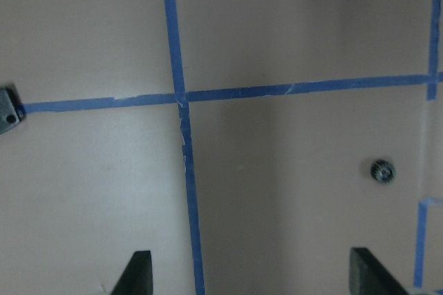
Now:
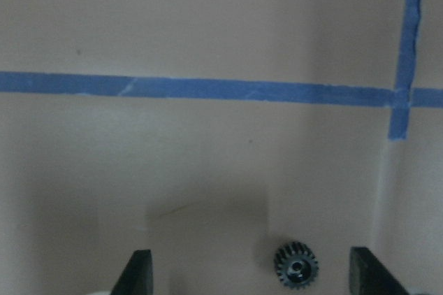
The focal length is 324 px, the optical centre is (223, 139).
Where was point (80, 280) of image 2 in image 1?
[269, 192]
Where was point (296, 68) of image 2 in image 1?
[376, 68]
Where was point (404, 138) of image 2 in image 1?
[435, 99]
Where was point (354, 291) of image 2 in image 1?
on the gripper
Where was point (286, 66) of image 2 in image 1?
[370, 68]
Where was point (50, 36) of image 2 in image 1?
[250, 68]
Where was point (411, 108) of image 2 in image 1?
[438, 83]
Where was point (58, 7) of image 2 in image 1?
[253, 53]
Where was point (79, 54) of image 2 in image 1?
[264, 75]
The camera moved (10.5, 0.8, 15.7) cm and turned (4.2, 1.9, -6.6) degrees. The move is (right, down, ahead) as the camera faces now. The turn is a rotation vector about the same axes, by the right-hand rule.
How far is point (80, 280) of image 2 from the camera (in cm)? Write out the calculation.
In image 1: (269, 192)
Lens distortion: small
Corrected for the turn = (269, 192) rotated by (-4.2, -1.9, 6.6) degrees = (251, 221)
Parallax in x = 251 - 80 = 171 px
Pixels from centre = 251 - 223 = 28 px
Depth = (focal length * move right - pixels from centre * move ahead) / parallax = (324 * 10.5 - 28 * 15.7) / 171 = (3402 - 439.6) / 171 = 2962.4 / 171 = 17.3 cm
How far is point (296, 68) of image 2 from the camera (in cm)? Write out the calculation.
In image 1: (376, 68)
Lens distortion: small
Corrected for the turn = (376, 68) rotated by (-4.2, -1.9, 6.6) degrees = (367, 110)
Parallax in x = 367 - 296 = 71 px
Pixels from centre = 367 - 223 = 144 px
Depth = (focal length * move right - pixels from centre * move ahead) / parallax = (324 * 10.5 - 144 * 15.7) / 71 = (3402 - 2260.8) / 71 = 1141.2 / 71 = 16.1 cm
